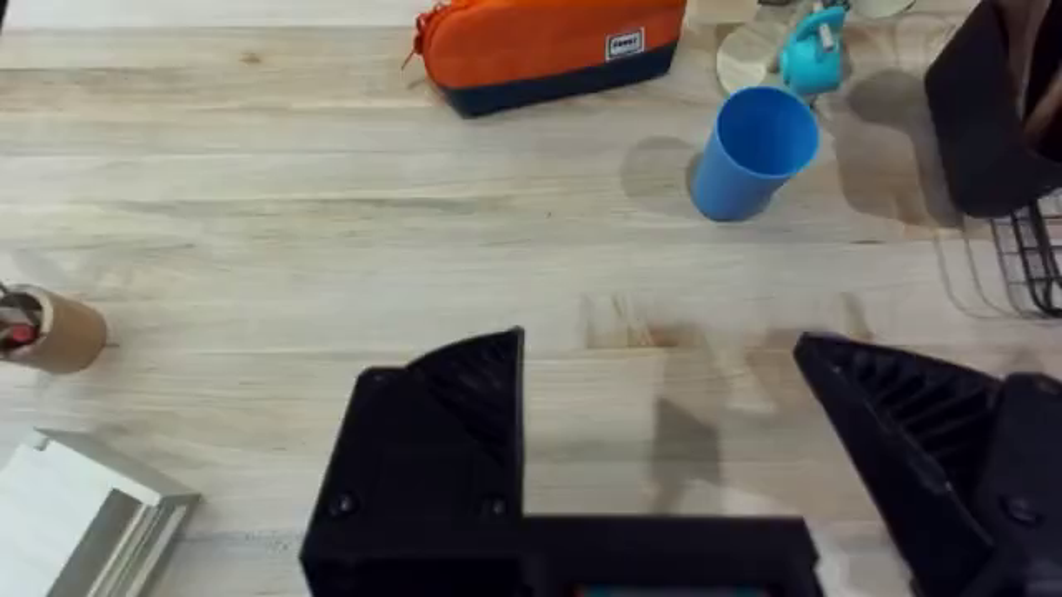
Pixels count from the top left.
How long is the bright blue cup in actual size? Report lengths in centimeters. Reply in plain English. Estimated 11.3 cm.
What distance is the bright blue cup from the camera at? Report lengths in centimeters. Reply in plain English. Estimated at 50.6 cm.
